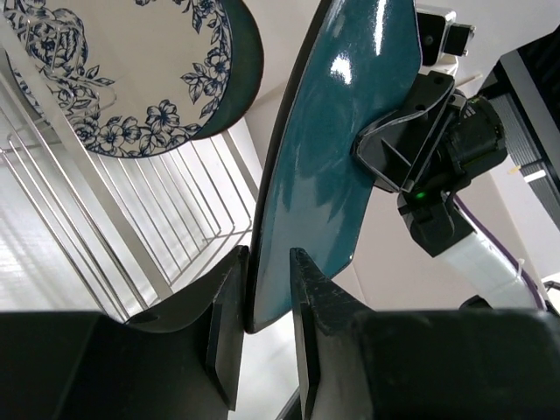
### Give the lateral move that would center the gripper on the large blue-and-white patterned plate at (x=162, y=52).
11.6 centimetres left

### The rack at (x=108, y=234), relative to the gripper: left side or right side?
left

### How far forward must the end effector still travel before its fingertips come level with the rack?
roughly 14.3 centimetres

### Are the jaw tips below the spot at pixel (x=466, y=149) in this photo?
yes

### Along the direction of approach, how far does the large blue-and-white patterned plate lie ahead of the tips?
roughly 26.8 centimetres

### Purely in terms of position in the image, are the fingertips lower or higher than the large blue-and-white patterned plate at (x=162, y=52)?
lower

